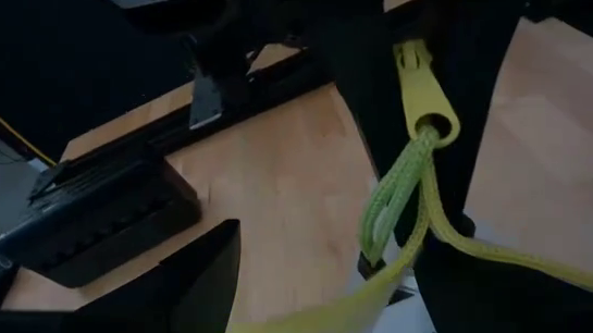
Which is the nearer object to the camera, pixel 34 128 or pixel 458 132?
pixel 458 132

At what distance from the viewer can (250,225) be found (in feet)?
1.166

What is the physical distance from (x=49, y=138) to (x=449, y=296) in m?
1.506

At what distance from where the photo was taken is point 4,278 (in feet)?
1.442

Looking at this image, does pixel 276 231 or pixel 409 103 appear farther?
pixel 276 231

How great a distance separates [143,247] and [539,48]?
463 mm

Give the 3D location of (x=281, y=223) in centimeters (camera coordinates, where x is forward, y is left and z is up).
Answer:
(34.1, 1.5, -5.5)

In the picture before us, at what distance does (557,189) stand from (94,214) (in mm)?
398

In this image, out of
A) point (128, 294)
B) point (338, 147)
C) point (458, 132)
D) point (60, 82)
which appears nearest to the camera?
point (128, 294)

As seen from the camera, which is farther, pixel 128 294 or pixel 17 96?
pixel 17 96

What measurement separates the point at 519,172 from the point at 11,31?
1282 mm

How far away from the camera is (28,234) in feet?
1.066

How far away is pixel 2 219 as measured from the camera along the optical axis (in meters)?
2.472

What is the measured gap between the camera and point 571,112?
299 mm

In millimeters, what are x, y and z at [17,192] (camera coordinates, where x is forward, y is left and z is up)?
(2655, 2176, -199)

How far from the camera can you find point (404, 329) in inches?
9.51

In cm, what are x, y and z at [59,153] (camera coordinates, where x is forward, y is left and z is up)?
(130.3, 90.2, 4.8)

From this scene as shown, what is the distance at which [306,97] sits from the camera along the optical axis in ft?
1.511

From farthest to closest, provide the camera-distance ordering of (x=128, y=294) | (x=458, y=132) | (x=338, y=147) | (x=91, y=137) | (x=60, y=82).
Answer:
(x=60, y=82) → (x=91, y=137) → (x=338, y=147) → (x=458, y=132) → (x=128, y=294)

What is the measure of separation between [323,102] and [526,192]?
0.241 metres

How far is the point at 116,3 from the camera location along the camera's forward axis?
0.340ft

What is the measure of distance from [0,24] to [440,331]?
1.320 meters

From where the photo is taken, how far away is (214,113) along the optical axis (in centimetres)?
47.7
